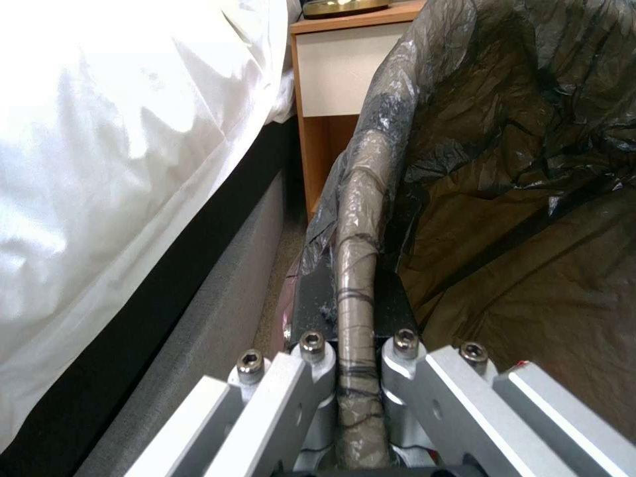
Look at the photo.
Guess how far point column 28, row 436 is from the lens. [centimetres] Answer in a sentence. Seen from the camera, point column 28, row 436 lies at a depth of 26.9 cm.
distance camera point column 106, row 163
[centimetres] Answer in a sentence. In camera coordinates, point column 106, row 163 has a depth of 27.9 cm.
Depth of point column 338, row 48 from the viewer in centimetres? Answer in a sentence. Judging by eye, point column 338, row 48 is 72.8 cm from the camera.
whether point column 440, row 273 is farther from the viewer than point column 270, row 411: yes
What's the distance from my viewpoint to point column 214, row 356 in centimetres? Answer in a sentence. The range from the camera to point column 214, row 356 is 51.5 cm.
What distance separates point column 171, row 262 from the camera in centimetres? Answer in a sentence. The camera sees point column 171, row 262 at a depth of 42.0 cm.
